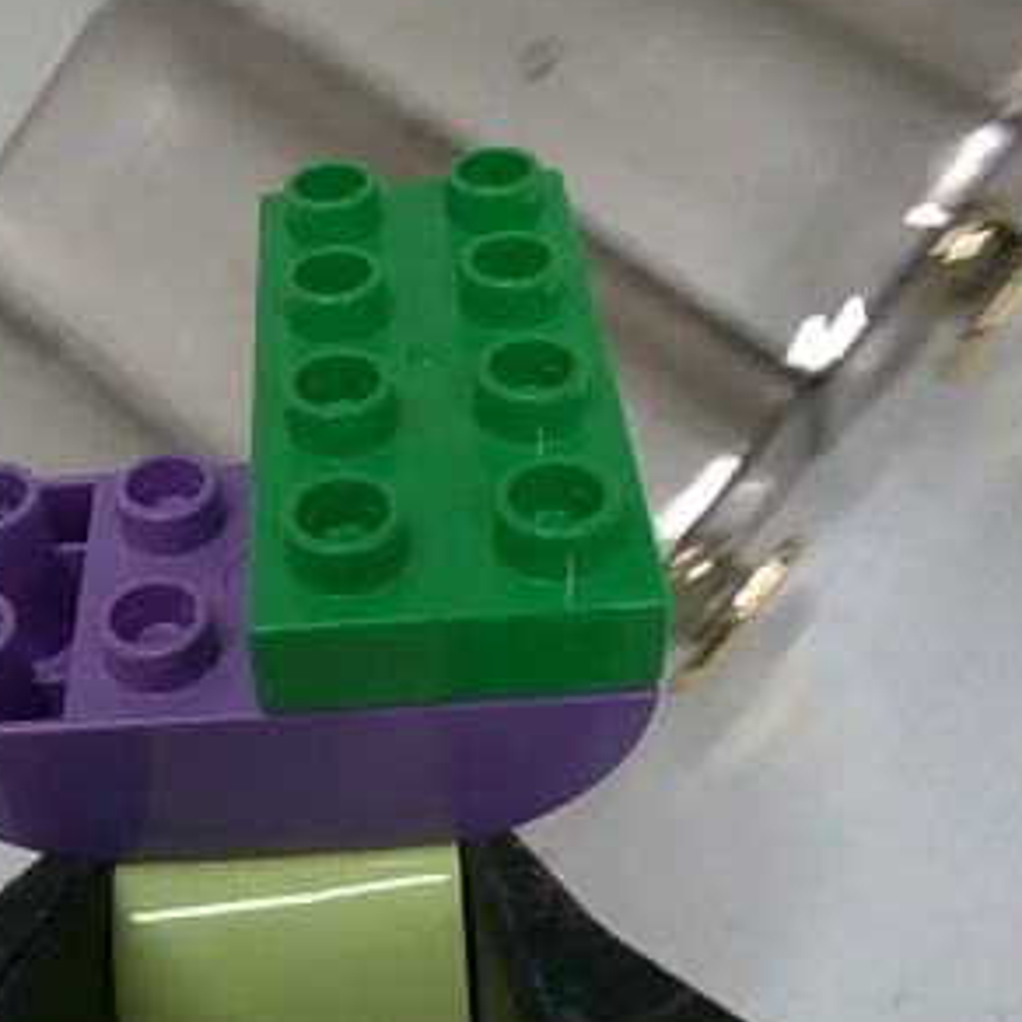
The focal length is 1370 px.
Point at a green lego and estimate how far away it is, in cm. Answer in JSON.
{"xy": [453, 519], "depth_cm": 10.6}
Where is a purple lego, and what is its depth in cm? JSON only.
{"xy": [64, 705], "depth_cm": 11.1}
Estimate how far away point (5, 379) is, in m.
0.365
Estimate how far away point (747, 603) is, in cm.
25.7
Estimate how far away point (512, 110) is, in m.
0.322
